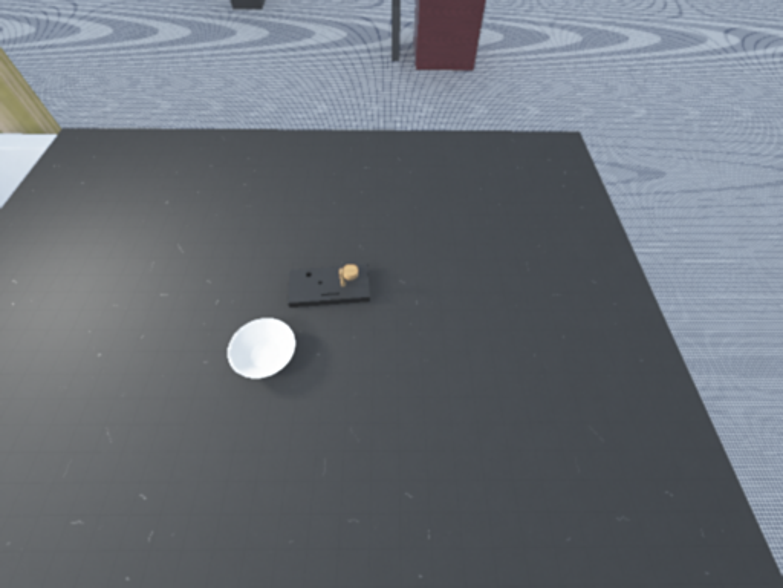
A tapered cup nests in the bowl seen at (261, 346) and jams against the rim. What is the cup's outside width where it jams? 0.103 meters
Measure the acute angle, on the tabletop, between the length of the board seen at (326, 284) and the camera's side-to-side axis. 6 deg
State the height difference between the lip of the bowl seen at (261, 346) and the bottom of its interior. 0.027 meters
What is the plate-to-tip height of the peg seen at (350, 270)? 0.011 meters
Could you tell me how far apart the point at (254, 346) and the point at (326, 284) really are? 0.168 meters
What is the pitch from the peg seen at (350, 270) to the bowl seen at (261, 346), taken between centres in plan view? 0.210 meters
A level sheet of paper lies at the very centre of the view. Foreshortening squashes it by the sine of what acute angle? 56 deg
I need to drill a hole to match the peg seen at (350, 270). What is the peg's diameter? 0.027 meters
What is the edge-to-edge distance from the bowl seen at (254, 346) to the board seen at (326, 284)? 0.046 meters
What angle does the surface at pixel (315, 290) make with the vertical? 88 deg
